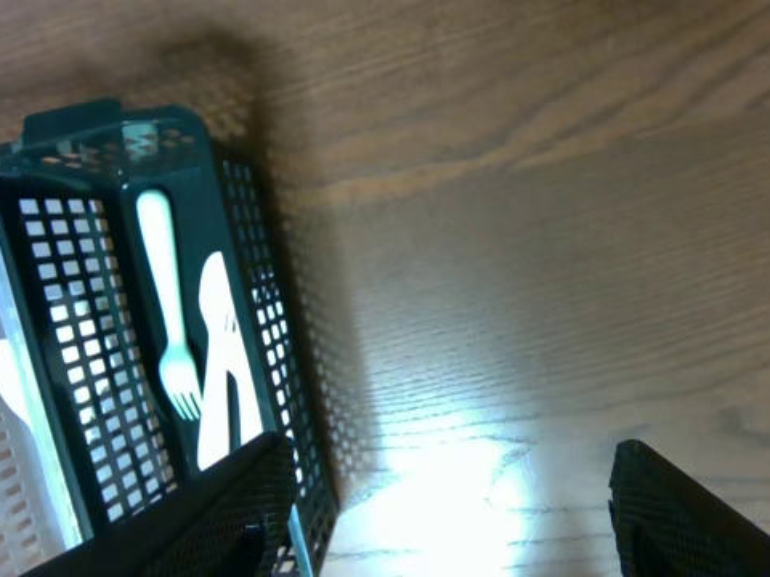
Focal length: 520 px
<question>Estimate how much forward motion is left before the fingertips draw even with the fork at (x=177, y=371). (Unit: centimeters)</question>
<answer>Around 22.0 cm.</answer>
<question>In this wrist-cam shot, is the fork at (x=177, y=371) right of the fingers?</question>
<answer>No.</answer>
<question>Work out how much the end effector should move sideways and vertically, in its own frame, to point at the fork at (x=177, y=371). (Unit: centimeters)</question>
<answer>Left by 18.4 cm and down by 12.5 cm.</answer>
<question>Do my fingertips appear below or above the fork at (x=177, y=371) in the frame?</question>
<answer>Below.</answer>
